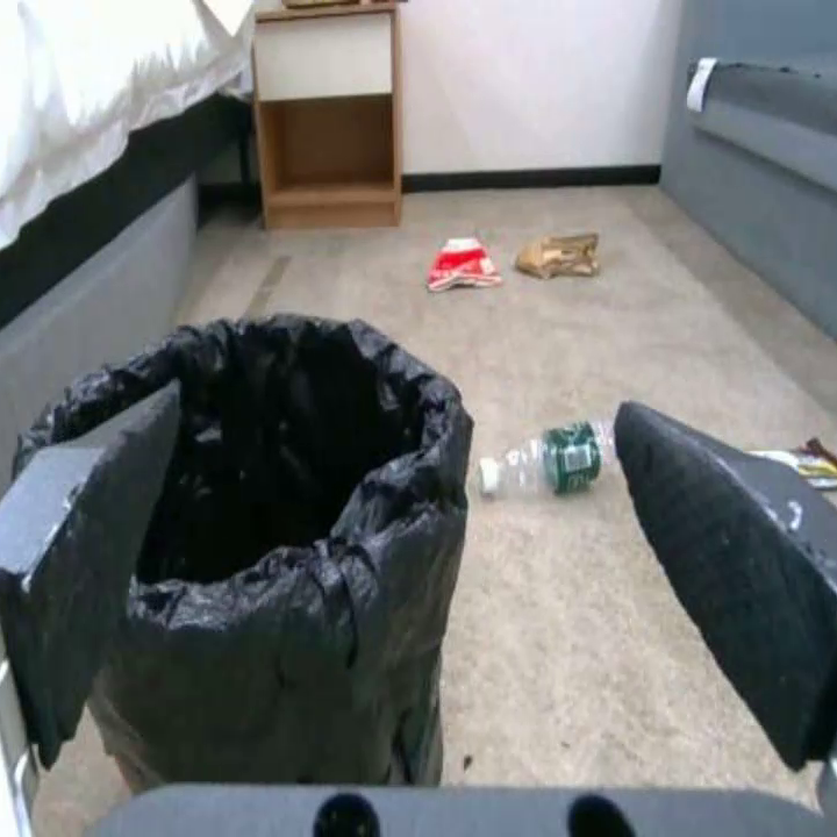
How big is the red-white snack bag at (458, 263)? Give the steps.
True size ≈ 13.7 cm
Endpoints: (433, 266), (491, 261)
Apparent size = sqrt((491 - 433)^2 + (266 - 261)^2) = 58 px
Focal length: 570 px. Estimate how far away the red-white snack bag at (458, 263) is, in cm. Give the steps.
Distance = focal length * true size / apparent size = 570 * 13.7 / 58 = 134.6 cm
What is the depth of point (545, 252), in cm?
129.5
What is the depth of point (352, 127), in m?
1.788
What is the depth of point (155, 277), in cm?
108.9
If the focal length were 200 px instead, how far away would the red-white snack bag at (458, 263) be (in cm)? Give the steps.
Distance = focal length * true size / apparent size = 200 * 13.7 / 58 = 47.2 cm
